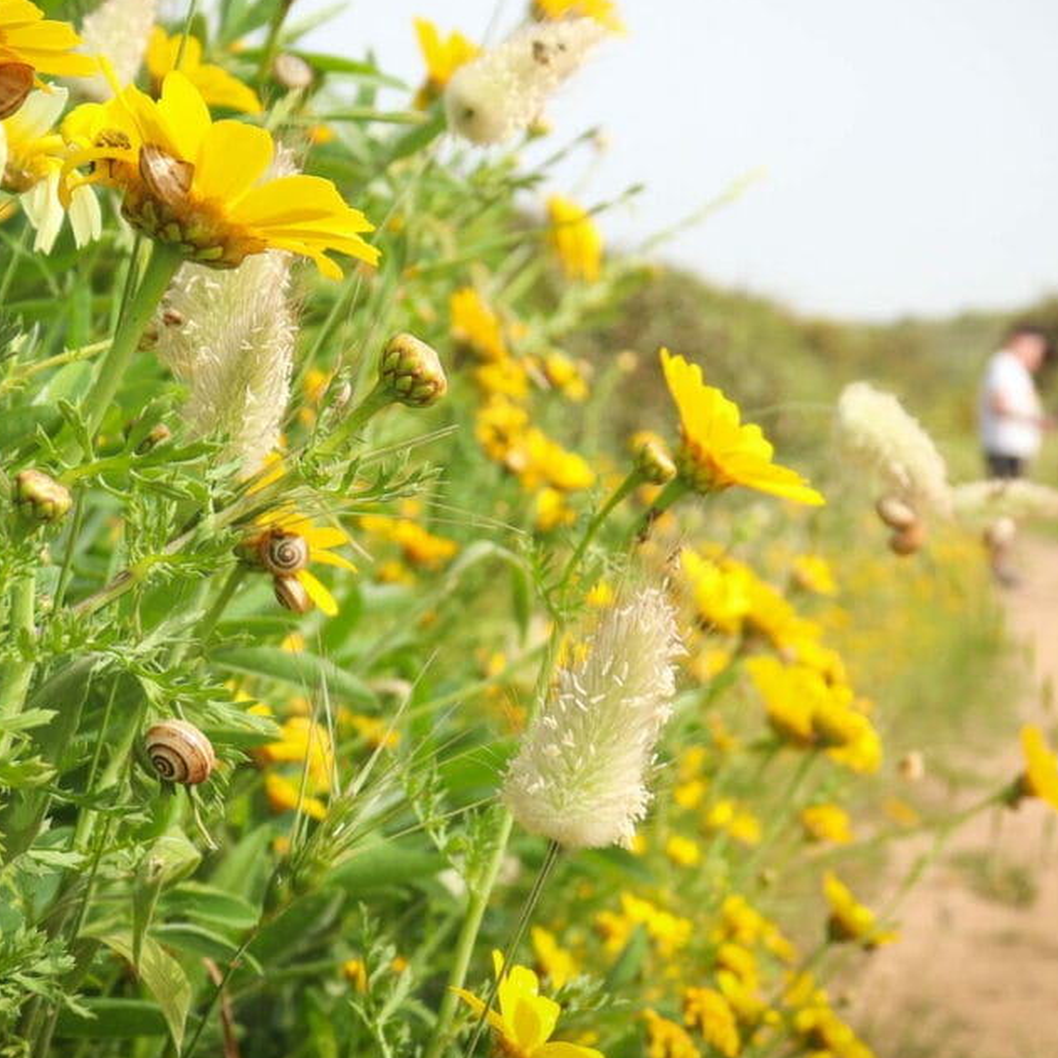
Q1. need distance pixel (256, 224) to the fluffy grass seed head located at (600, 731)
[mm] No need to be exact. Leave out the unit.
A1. 111

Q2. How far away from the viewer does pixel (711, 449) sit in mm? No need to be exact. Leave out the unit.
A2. 348

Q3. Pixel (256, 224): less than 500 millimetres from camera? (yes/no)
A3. Yes.

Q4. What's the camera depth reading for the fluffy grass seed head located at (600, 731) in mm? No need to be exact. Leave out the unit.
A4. 298

